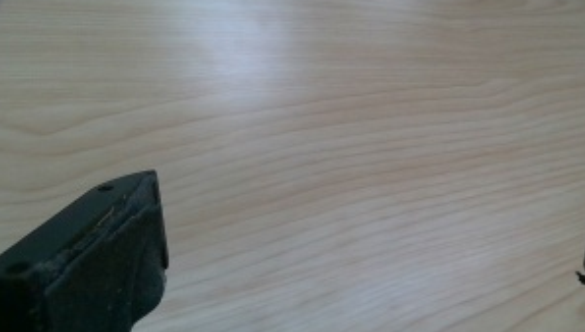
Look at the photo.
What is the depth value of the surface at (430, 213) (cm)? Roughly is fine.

It's 17 cm away.

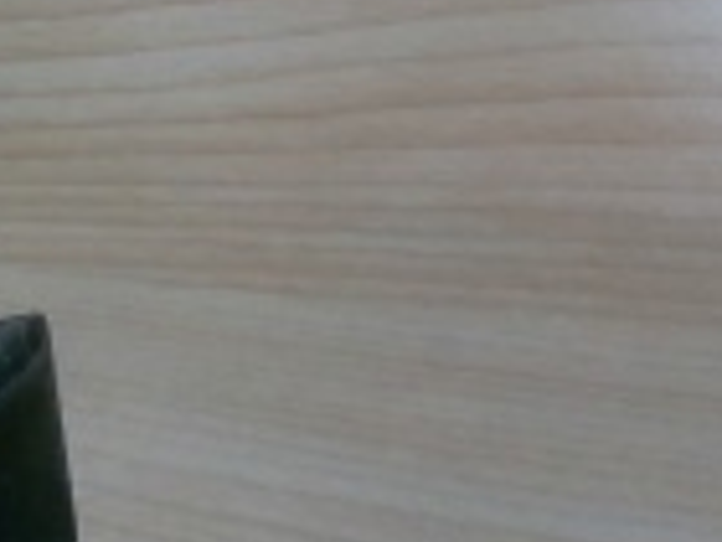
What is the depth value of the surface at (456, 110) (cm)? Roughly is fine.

It's 17 cm away.

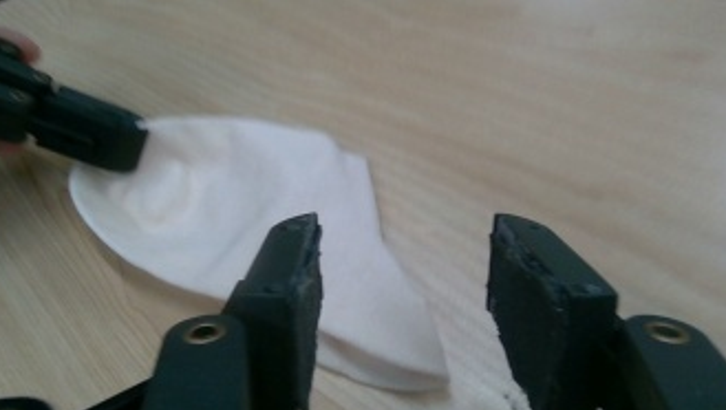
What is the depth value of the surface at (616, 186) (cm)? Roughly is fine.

It's 18 cm away.

